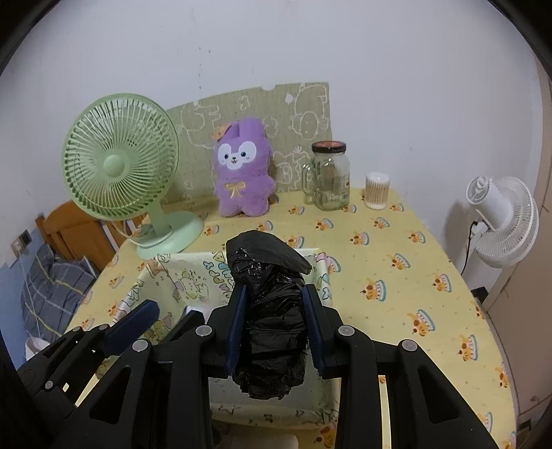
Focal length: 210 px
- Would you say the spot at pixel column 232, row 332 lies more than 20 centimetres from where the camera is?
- Nope
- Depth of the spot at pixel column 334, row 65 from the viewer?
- Around 36.2 centimetres.
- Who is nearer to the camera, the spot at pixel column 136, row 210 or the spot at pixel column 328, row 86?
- The spot at pixel column 136, row 210, it seems.
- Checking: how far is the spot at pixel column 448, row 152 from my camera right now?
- I'd estimate 43.9 centimetres.
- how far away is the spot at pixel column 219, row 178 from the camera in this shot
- 45.3 centimetres.
